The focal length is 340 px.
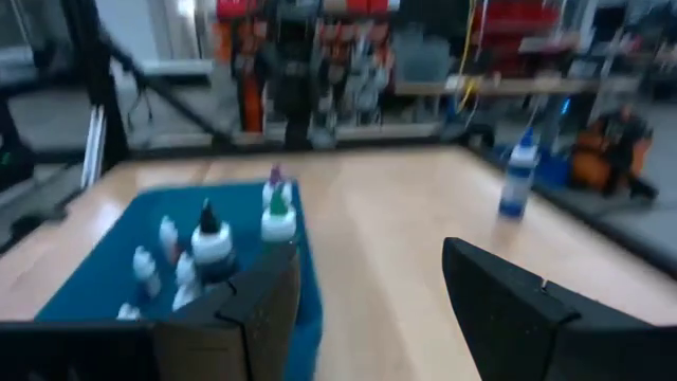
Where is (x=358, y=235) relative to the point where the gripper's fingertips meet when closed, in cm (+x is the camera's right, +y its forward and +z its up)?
(1.4, 32.7, -3.6)

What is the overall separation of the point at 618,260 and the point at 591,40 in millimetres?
3892

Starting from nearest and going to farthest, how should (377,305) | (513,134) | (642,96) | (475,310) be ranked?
(475,310) → (377,305) → (513,134) → (642,96)

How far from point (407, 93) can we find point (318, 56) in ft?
5.989

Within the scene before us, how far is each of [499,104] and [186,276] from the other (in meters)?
4.320

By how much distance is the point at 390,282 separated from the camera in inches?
13.89

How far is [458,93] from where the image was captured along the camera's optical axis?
2.168m

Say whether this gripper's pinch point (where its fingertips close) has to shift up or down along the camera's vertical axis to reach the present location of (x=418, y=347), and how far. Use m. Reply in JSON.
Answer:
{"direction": "down", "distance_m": 0.107}

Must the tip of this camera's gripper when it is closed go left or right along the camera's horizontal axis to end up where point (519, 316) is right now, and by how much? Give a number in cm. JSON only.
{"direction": "right", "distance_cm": 2.5}

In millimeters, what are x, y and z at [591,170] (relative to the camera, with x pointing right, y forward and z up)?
(1806, 2424, 152)

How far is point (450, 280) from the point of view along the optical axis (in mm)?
99

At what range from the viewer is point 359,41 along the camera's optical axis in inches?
81.32

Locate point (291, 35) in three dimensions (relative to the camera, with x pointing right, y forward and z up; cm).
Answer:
(-7.6, 54.5, 25.0)

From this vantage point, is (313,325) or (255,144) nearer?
(313,325)

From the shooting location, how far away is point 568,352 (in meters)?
0.056

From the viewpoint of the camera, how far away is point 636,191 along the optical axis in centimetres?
245.5

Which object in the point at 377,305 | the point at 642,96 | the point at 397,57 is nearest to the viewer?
the point at 377,305

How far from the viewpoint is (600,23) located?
306.9 cm

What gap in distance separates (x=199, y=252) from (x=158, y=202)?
202 mm

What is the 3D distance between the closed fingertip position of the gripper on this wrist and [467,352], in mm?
217

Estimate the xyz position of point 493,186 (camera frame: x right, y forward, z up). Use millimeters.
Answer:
(260, 574, 9)

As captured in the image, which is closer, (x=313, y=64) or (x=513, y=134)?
(x=313, y=64)

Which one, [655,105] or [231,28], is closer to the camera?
[231,28]

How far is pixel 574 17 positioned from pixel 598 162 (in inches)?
97.95

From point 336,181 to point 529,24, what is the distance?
3605 millimetres

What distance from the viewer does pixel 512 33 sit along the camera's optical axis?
10.725 ft

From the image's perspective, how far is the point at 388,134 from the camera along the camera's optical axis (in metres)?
0.802
